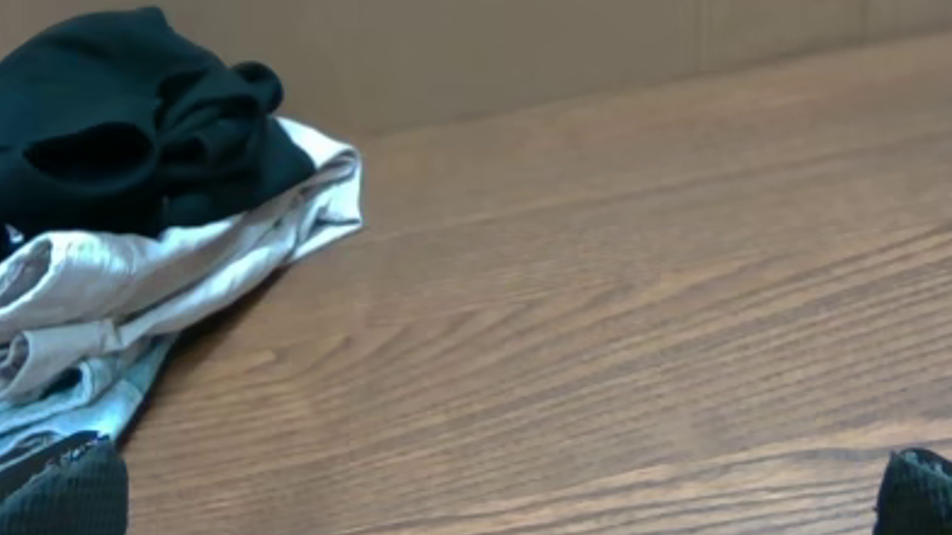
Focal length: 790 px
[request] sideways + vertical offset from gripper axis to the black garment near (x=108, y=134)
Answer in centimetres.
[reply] 16.6 cm to the left / 4.7 cm down
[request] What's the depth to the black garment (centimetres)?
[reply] 32.6 cm
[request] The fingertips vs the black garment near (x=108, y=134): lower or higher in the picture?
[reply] lower
